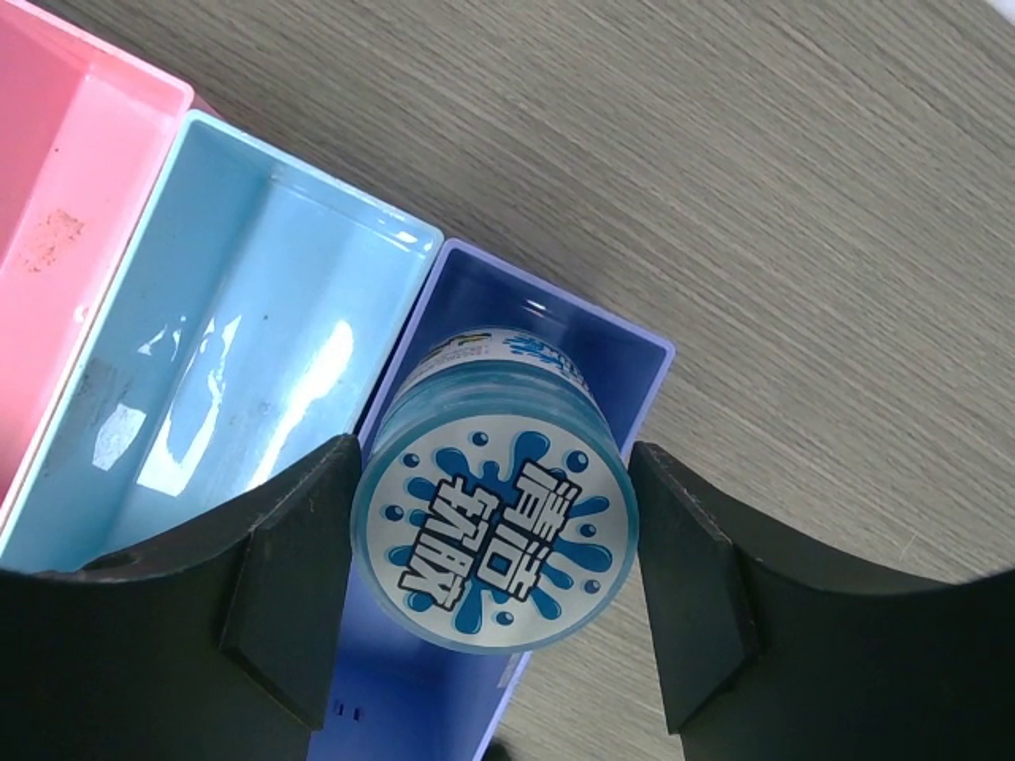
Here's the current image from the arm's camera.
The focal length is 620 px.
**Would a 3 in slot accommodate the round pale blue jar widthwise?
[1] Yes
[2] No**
1

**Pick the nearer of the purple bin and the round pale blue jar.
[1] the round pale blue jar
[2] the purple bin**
1

